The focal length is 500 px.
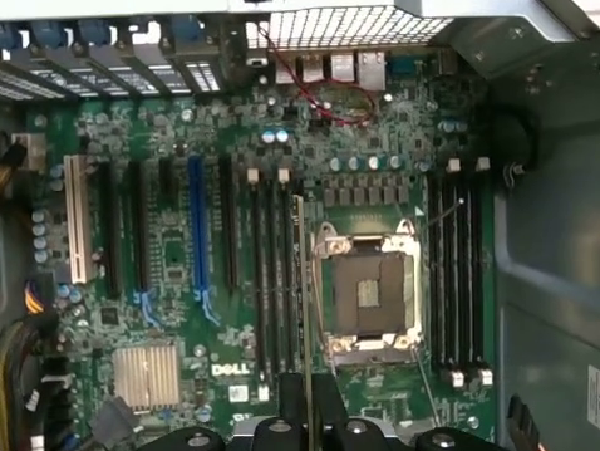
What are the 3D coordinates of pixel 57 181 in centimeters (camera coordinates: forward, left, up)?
(32.5, 16.5, 3.0)

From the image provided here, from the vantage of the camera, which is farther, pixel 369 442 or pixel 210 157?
pixel 210 157

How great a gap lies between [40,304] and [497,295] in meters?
0.307

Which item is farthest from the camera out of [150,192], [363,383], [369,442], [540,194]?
[363,383]

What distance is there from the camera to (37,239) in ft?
1.065

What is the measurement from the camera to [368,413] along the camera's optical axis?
1.187 feet

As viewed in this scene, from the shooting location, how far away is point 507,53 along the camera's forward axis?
25.5 cm

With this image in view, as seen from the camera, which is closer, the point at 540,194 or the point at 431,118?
the point at 540,194

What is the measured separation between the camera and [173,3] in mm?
183

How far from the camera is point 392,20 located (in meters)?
0.257

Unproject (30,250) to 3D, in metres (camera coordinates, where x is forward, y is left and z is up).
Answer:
(0.334, 0.188, -0.018)

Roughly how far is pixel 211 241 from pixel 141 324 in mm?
77

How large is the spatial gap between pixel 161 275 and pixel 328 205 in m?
0.127

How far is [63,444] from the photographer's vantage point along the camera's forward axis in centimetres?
33.5

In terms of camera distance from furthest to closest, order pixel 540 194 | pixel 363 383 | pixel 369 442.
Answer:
1. pixel 363 383
2. pixel 540 194
3. pixel 369 442

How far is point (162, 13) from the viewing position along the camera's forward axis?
18.5 cm

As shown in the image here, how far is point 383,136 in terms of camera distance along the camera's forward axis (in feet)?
1.138

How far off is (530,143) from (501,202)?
5.7cm

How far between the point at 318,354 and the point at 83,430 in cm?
17.6

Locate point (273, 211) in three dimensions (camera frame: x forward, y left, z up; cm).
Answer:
(34.4, 1.9, 1.0)

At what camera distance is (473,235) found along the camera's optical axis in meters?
0.355

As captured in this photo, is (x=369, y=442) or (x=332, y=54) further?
(x=332, y=54)

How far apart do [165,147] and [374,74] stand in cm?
14.9
